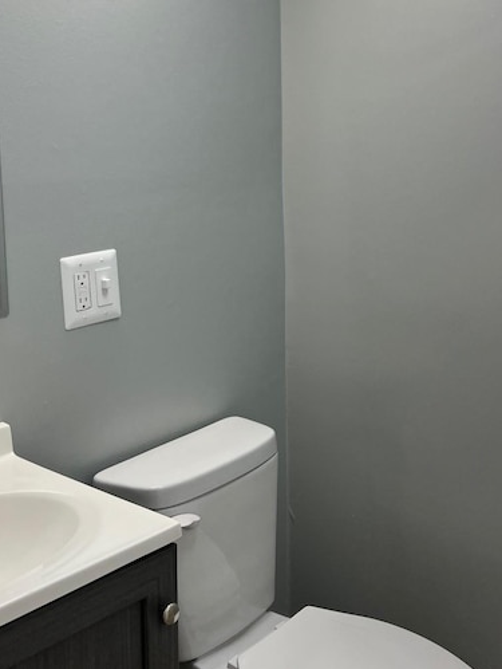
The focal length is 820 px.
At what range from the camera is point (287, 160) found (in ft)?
6.66

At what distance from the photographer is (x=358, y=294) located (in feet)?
6.42

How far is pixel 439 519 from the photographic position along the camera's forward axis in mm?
1908

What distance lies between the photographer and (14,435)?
1538mm

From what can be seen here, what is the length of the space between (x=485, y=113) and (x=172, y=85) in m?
0.66

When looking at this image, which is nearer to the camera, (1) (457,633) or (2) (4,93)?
(2) (4,93)

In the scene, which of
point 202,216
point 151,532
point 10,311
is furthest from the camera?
point 202,216

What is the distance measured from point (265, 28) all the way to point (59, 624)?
1.39m

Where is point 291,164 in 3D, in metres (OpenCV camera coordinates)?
(0.10, -0.42, 2.03)

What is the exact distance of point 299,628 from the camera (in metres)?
1.70

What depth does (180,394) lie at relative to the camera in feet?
6.05

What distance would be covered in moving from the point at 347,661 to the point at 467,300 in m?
0.76

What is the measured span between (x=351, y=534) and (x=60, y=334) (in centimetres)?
93

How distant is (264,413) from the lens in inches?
82.6

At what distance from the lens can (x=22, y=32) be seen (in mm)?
1429

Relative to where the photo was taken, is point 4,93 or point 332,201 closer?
point 4,93

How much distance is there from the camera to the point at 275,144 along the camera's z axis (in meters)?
2.01

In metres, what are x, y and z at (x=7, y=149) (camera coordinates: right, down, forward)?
(-0.42, -0.32, 1.44)

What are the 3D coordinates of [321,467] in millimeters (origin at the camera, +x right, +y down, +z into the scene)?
(181, 333, 2113)

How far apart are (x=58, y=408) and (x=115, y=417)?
0.14m

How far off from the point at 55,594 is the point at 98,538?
0.43ft

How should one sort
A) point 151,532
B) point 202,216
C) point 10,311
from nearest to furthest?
point 151,532, point 10,311, point 202,216

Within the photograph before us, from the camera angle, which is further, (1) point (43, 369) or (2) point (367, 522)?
(2) point (367, 522)
